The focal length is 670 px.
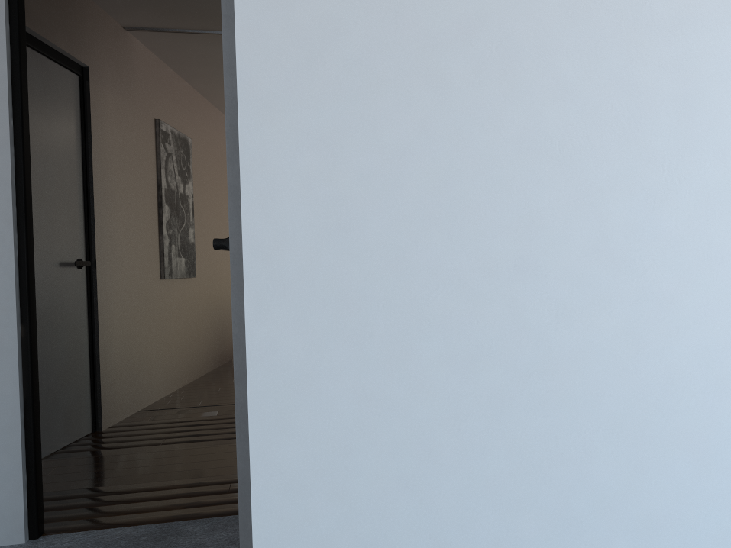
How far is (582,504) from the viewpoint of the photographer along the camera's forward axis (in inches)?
39.1

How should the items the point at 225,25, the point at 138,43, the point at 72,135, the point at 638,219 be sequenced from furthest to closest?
the point at 138,43 > the point at 72,135 > the point at 225,25 > the point at 638,219

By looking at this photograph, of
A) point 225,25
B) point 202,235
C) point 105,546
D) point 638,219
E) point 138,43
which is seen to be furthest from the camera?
point 202,235

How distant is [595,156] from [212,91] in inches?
222

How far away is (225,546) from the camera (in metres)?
2.25

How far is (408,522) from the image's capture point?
1005 mm

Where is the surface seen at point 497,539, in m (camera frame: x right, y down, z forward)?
(0.20, 0.40, 1.00)

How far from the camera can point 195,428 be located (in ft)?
13.1

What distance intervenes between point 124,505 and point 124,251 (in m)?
2.09

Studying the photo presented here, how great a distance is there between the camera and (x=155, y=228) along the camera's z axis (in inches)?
197

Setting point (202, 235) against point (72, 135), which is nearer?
point (72, 135)

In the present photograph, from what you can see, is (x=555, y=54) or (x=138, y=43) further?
(x=138, y=43)

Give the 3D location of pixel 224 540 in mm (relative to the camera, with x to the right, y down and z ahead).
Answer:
(-466, 888, 2303)

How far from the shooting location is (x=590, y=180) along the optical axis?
3.24ft

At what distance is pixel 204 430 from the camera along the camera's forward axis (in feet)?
12.9

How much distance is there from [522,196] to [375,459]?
17.7 inches

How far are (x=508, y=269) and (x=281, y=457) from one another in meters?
0.44

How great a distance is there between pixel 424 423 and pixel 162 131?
4.59 m

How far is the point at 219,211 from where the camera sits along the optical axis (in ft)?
22.2

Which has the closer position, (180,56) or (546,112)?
(546,112)

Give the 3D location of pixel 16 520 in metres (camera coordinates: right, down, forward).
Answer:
(-1.16, 0.83, 2.40)

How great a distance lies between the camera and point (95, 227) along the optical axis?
4.06 meters

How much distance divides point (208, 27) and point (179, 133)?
118 centimetres
